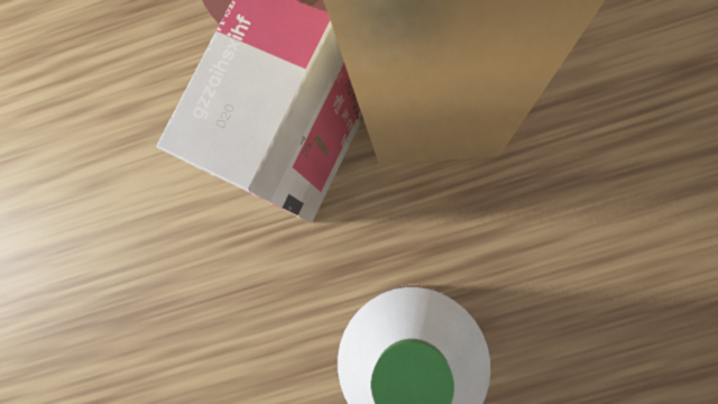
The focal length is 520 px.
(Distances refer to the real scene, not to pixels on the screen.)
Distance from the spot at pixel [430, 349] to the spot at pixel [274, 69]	13.2 cm
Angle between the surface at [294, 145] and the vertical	0 deg
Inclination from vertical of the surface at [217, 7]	90 deg
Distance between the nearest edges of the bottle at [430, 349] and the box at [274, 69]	6.6 cm
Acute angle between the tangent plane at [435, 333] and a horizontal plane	55 deg
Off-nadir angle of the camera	10 deg
